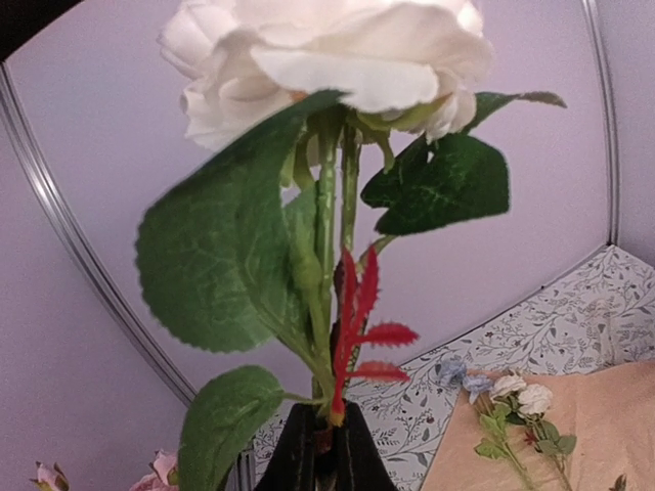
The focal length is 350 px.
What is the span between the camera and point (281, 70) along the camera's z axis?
65 mm

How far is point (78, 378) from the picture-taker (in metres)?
0.396

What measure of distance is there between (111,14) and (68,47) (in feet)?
0.294

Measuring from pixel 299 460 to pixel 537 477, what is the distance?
1.998 ft

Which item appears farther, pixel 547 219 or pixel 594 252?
pixel 594 252

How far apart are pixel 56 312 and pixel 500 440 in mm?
760

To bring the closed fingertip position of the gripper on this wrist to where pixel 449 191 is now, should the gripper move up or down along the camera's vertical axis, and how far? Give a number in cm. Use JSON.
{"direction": "up", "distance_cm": 6.5}

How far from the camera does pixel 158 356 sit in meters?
0.627

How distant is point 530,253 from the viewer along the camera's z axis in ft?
2.454

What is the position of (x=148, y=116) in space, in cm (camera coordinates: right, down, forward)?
(-27.8, -19.7, 48.1)

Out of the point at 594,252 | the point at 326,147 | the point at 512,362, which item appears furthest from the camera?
the point at 594,252

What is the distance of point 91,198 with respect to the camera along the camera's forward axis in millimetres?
502

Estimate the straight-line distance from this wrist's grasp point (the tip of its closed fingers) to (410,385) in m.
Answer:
0.698

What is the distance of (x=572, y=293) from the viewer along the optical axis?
719 millimetres

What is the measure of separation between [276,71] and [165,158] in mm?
522

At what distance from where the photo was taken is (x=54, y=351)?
373mm

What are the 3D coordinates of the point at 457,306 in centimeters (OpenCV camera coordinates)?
(30.6, 15.1, 75.4)

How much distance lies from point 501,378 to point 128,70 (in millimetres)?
837

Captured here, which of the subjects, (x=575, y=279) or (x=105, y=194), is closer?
(x=105, y=194)

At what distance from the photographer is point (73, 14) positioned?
377 mm

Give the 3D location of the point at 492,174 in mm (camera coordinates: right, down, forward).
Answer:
(43, -17, 81)

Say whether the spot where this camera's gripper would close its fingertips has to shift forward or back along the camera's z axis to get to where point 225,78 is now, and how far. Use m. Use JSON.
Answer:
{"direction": "back", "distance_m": 0.023}

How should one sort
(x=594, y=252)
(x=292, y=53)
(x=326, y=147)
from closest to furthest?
(x=292, y=53) < (x=326, y=147) < (x=594, y=252)

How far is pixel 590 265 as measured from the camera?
760 mm

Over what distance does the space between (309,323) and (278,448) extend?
0.033 meters

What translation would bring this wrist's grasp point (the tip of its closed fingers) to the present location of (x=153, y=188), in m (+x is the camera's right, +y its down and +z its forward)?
(-0.284, -0.138, 0.432)

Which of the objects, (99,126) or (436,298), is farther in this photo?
(436,298)
